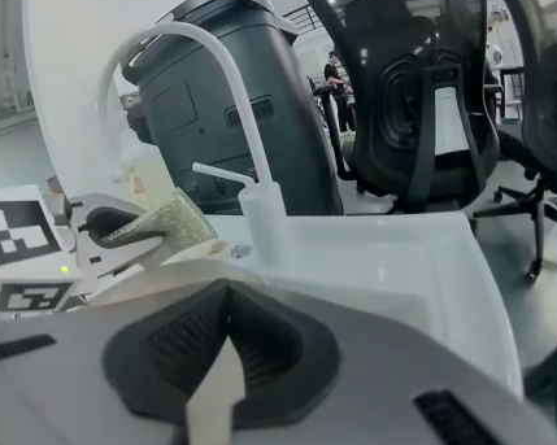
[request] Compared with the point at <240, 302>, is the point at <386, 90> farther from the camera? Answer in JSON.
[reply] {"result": true}
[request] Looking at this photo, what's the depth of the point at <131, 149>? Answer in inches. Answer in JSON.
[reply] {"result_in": 11.4}
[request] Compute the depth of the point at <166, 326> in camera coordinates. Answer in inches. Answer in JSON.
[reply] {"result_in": 2.5}
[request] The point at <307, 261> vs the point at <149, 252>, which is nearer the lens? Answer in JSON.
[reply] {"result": "point at <149, 252>"}
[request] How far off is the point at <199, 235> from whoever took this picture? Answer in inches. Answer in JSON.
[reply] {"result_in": 9.3}
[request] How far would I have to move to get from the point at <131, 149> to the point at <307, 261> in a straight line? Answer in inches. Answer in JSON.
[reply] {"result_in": 14.5}
